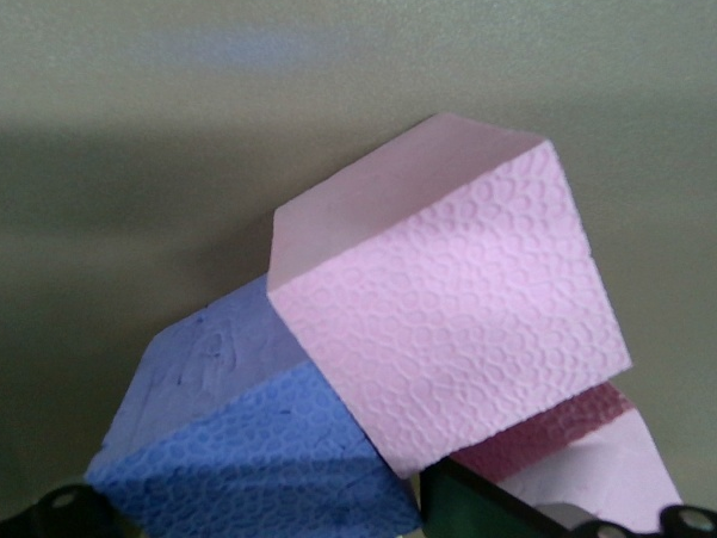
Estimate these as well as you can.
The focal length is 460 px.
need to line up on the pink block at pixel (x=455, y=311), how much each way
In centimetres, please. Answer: right 3.4 centimetres, up 5.5 centimetres
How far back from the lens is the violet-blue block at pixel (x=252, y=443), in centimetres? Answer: about 10.4 centimetres
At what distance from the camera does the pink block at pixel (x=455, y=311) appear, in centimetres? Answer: about 9.5 centimetres
